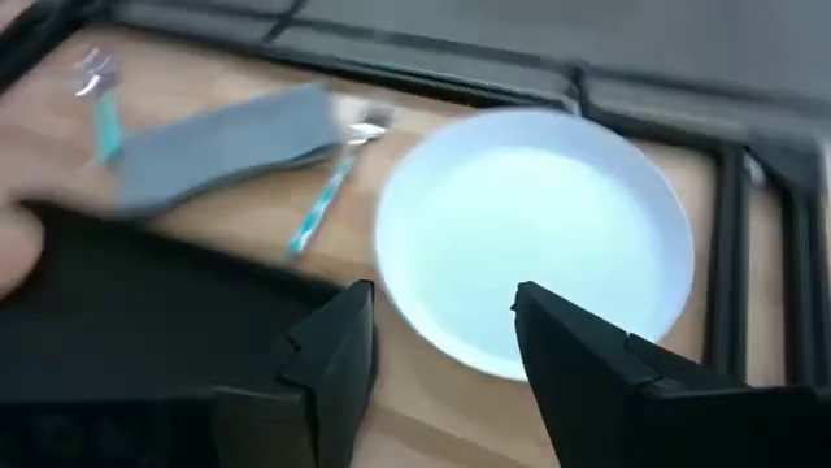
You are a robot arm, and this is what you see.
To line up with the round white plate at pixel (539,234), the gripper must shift right.
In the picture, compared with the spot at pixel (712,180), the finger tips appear lower.
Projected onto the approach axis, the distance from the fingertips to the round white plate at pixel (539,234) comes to 265 mm.
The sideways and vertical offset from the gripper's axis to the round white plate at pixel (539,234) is 104 mm right and 82 mm down.
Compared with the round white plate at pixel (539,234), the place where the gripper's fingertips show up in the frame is lower.
